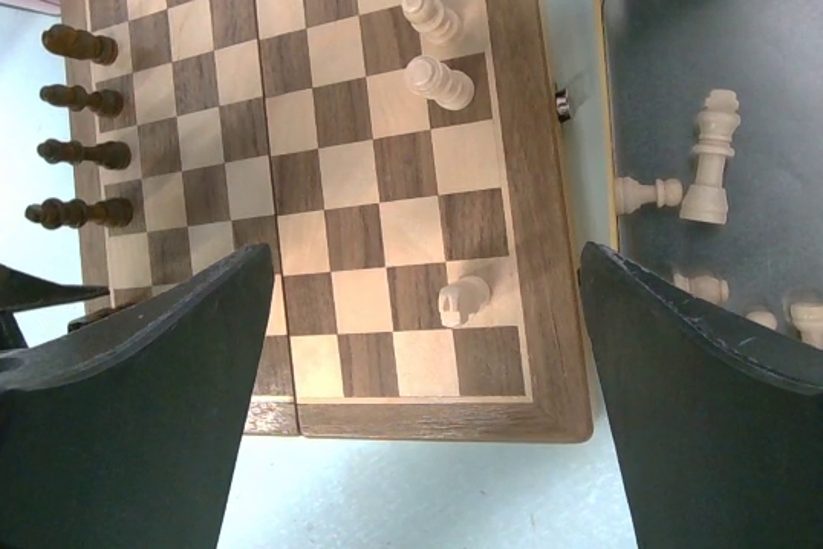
Prompt: Suppose the left side of the image were blacked out. Would the part of the board seen at <274, 127> be hidden?
Response: yes

Prompt: Which vertical line of a 3x3 composition grid lies closer to the board seen at <274, 127>: right or left?
Response: left

